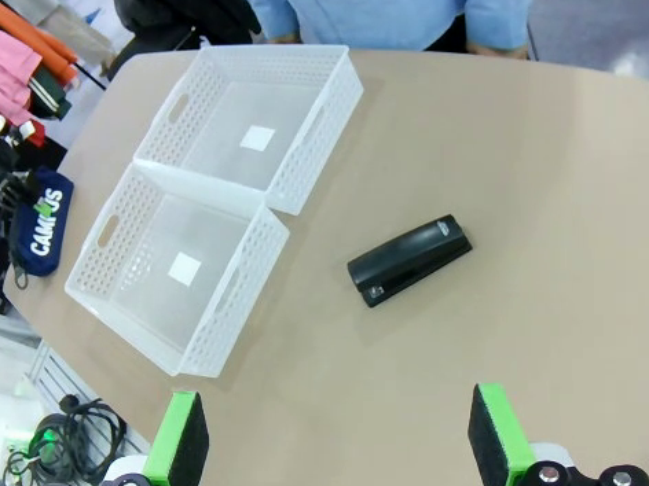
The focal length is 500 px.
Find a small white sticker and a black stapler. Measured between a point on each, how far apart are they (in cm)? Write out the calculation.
Small white sticker: at (257, 137), depth ≈ 68.1 cm
Black stapler: at (399, 262), depth ≈ 45.7 cm
Offset across the image ≈ 23.9 cm
Depth offset = 68.1 − 45.7 = 22.4 cm
Distance = √(offset across the image² + depth offset²) = √(23.9² + 22.4²) = 32.8 cm
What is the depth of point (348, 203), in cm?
56.3
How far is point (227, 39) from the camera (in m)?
2.206
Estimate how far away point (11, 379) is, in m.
1.802
